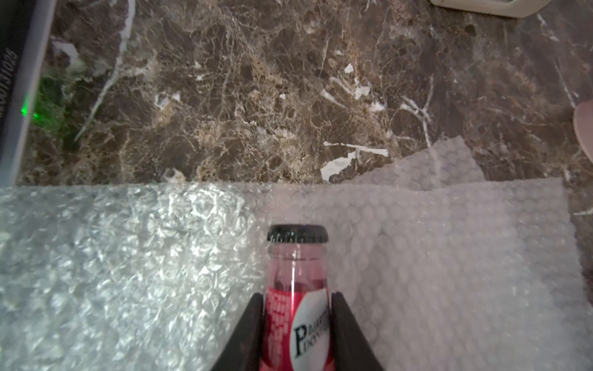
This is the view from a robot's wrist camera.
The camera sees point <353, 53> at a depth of 7 inches.
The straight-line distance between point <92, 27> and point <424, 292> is 11 inches.
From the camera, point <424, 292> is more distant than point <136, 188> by 1 inch.
